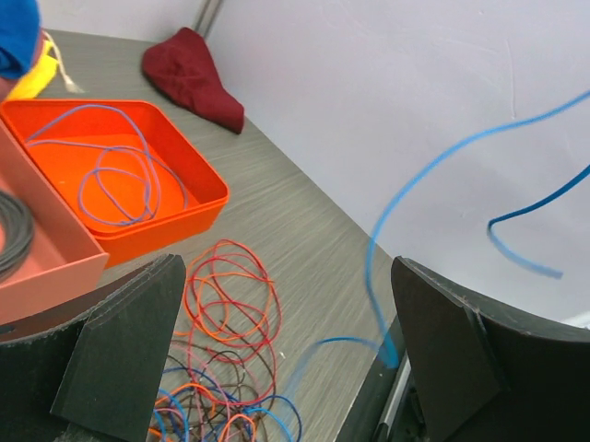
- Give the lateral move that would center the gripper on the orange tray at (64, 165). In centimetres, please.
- Left: 25.5 centimetres
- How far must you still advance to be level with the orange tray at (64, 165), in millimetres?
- 229 millimetres
